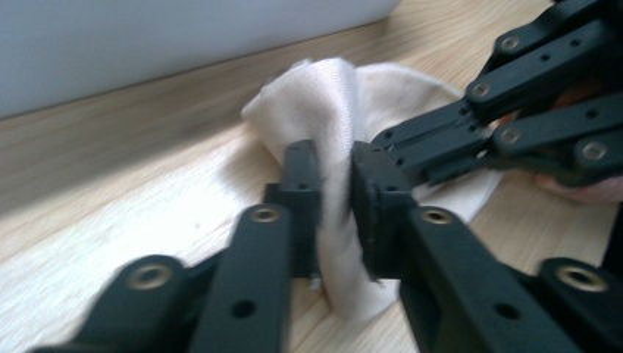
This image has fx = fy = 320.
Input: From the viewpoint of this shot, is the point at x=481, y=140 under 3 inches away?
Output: Nope
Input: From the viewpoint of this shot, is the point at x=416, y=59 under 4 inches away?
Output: Nope
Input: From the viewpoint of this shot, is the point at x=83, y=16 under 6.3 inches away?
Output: Yep
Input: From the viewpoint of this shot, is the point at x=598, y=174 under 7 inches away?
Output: Yep
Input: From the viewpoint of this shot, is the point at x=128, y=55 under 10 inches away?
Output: Yep
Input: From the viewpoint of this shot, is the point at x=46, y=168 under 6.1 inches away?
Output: Yep
